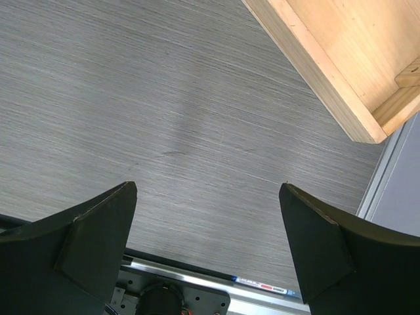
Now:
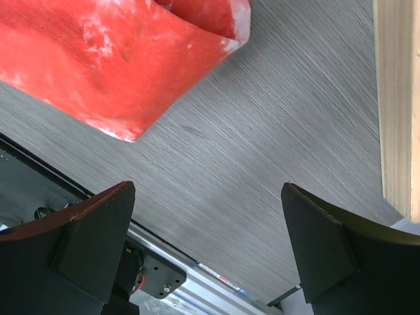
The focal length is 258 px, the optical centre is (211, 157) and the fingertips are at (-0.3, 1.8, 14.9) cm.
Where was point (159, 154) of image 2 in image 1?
[157, 184]
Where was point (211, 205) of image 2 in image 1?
[218, 211]
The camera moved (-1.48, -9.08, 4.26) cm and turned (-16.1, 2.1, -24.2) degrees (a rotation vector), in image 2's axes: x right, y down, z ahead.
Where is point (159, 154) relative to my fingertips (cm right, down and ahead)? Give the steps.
Match in image 1: (157, 184)
Lens distortion: small
Corrected for the turn = (157, 184) rotated by (16.1, -2.1, 24.2) degrees = (155, 85)
Disparity in y = 85 - 154 = -69 px
Pixels from centre = 85 - 157 = -72 px
Depth = (focal length · move down - pixels from centre · move ahead) / disparity = (258 · (-9.08) - (-72) · 4.26) / (-69) = (-2342.64 - (-306.72)) / (-69) = -2035.92 / (-69) = 29.5 cm
Right of the camera = (x - centre x) · depth / focal length = (159 - 211) · 29.5 / 258 = -5.9 cm
Down from the camera = (y - centre y) · depth / focal length = (154 - 157) · 29.5 / 258 = -0.3 cm
Offset = (right, down, depth) - fingertips = (-5.9, -0.3, 29.5) - (-0.3, 1.8, 14.9) = (-5.6, -2.1, 14.6) cm
If I closed now, would that point be between the fingertips? no
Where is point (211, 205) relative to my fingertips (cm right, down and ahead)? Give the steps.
Match in image 1: (218, 211)
Lens distortion: small
Corrected for the turn = (218, 211) rotated by (16.1, -2.1, 24.2) degrees = (201, 136)
Disparity in y = 136 - 205 = -69 px
Pixels from centre = 136 - 157 = -21 px
Depth = (focal length · move down - pixels from centre · move ahead) / disparity = (258 · (-9.08) - (-21) · 4.26) / (-69) = (-2342.64 - (-89.46)) / (-69) = -2253.18 / (-69) = 32.7 cm
Right of the camera = (x - centre x) · depth / focal length = (211 - 211) · 32.7 / 258 = 0.0 cm
Down from the camera = (y - centre y) · depth / focal length = (205 - 157) · 32.7 / 258 = 6.1 cm
Offset = (right, down, depth) - fingertips = (0.0, 6.1, 32.7) - (-0.3, 1.8, 14.9) = (0.3, 4.3, 17.8) cm
If I closed now, would that point be between the fingertips? no
